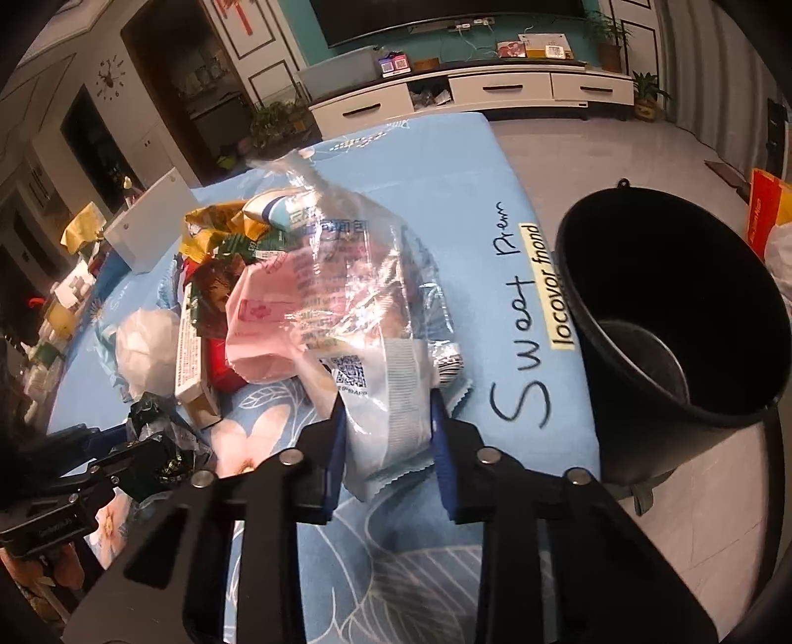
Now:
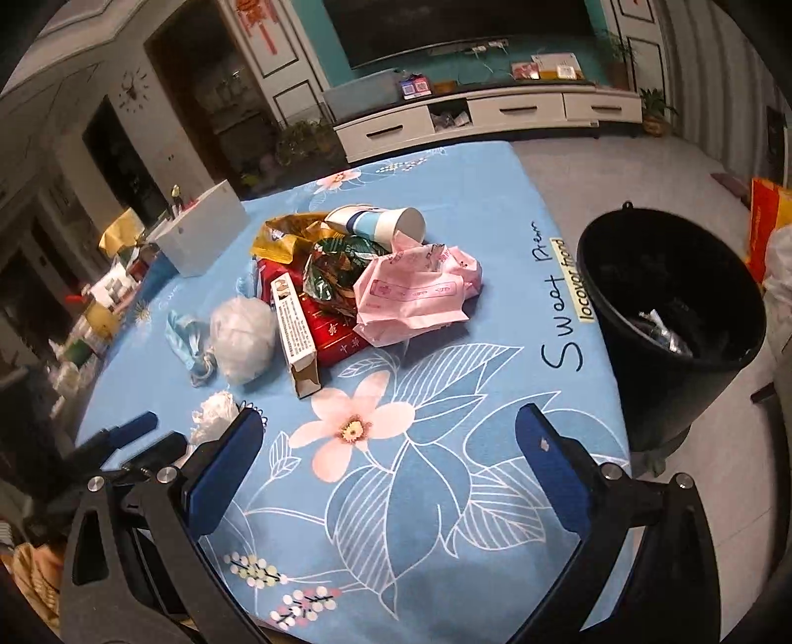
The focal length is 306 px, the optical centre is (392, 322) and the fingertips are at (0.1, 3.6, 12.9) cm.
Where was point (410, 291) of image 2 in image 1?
[303, 308]
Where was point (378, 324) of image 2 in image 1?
[250, 361]
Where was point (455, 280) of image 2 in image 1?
[369, 288]
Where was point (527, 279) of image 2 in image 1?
[484, 280]
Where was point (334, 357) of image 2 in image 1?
[234, 383]
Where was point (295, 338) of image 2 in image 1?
[186, 362]
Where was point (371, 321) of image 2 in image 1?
[237, 359]
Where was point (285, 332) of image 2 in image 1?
[180, 354]
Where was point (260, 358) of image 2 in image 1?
[164, 380]
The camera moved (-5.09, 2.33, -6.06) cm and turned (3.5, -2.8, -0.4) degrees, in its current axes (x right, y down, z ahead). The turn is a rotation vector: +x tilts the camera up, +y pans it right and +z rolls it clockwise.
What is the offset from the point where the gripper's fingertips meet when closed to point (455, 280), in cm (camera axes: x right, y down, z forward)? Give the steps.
Match in image 1: (369, 288)
Lens distortion: small
Without the rotation = (369, 288) rotated by (-3.5, 2.8, 0.4) degrees = (384, 307)
Disparity in x = 384 − 455 = -71 px
Pixels from centre = 384 − 392 = -8 px
Depth = (focal length × move right − pixels from centre × move ahead) / disparity = (306 × (-5.09) − (-8) × (-6.06)) / (-71) = (-1557.54 − 48.48) / (-71) = -1606.02 / (-71) = 22.6 cm
Right of the camera ≈ 4.8 cm
Down from the camera ≈ -3.2 cm
From the fingertips = (right, down, depth) − fingertips = (4.8, -3.2, 22.6) − (0.1, 3.6, 12.9) = (4.7, -6.8, 9.7) cm
Between the fingers? no
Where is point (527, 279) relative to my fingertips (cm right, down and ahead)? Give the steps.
Match in image 1: (484, 280)
Lens distortion: too large to triangulate
Estimated depth ≈ 24.3 cm
Right of the camera ≈ 11.7 cm
Down from the camera ≈ -3.7 cm
From the fingertips = (right, down, depth) − fingertips = (11.7, -3.7, 24.3) − (0.1, 3.6, 12.9) = (11.6, -7.3, 11.4) cm
Between the fingers? no
